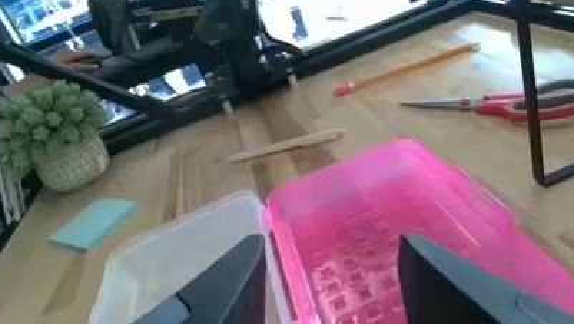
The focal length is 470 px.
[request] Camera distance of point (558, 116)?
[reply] It's 38.7 cm away.
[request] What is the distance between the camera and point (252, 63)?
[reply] Maybe 71.4 cm.
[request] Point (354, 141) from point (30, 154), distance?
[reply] Roughly 40.7 cm.
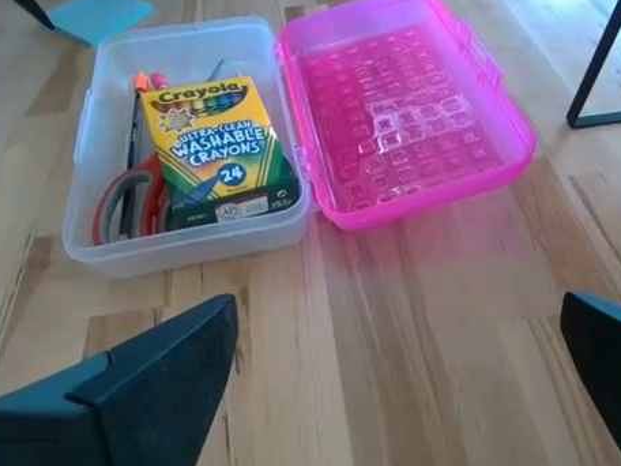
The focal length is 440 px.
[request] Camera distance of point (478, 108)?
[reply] It's 32.5 cm away.
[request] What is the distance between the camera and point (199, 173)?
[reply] Maybe 25.9 cm.
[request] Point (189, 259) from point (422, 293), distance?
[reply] Roughly 13.5 cm.
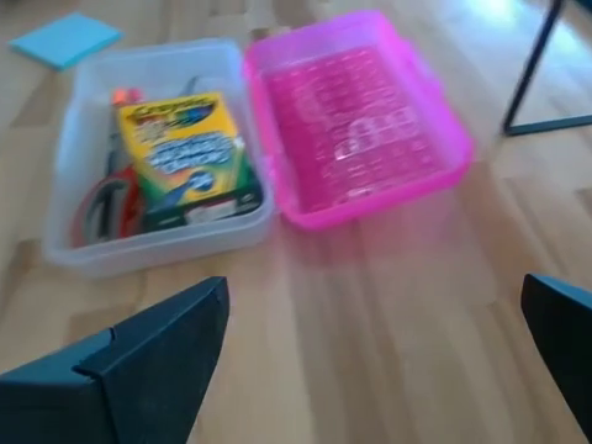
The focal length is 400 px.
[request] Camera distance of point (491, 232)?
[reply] It's 26.8 cm away.
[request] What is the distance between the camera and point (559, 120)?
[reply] Maybe 33.4 cm.
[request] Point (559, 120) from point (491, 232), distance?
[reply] Roughly 15.5 cm.
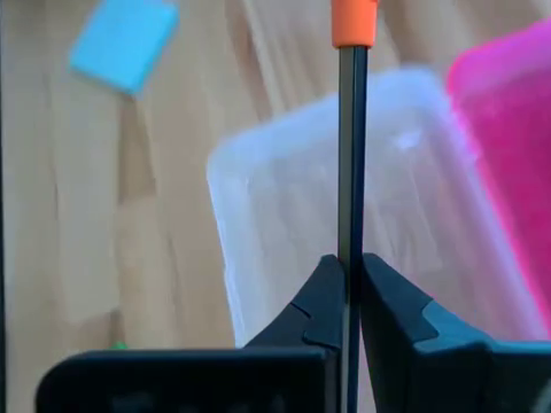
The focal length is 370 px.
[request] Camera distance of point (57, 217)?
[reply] It's 29.0 cm away.
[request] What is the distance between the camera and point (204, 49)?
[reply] Maybe 28.3 cm.
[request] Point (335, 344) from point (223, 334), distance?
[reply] Roughly 18.0 cm.
